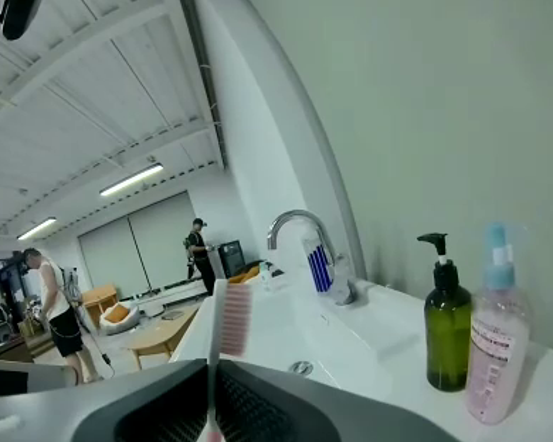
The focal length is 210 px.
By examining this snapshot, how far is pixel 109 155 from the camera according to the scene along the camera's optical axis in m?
2.640

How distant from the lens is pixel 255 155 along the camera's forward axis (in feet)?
4.659

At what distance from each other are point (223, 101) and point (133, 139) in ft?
5.519

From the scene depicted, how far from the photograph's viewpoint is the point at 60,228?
3.354 metres

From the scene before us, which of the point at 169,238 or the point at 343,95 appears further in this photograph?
the point at 169,238

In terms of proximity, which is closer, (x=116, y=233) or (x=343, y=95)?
(x=343, y=95)

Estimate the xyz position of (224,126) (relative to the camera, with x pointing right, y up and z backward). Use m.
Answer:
(-0.621, 1.246, -2.691)

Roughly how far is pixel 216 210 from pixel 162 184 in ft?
4.200

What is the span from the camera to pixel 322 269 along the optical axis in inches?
23.23

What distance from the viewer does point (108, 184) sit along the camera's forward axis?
10.514 ft

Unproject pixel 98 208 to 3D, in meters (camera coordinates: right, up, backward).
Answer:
(-3.809, 0.422, -3.663)

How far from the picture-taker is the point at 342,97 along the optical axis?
0.653m

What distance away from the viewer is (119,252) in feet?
12.032

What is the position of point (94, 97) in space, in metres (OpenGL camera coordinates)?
(-1.769, 1.424, -1.615)

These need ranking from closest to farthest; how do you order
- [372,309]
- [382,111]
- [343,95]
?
[372,309]
[382,111]
[343,95]

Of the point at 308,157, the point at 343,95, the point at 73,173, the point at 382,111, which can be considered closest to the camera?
the point at 382,111

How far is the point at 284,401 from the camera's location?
59 millimetres

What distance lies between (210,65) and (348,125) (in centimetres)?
184.7

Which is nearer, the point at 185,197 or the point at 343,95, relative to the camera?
the point at 343,95

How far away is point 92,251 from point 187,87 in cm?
392.6

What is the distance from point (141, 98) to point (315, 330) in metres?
2.810

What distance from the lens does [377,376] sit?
11.04 inches

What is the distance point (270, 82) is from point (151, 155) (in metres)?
3.104
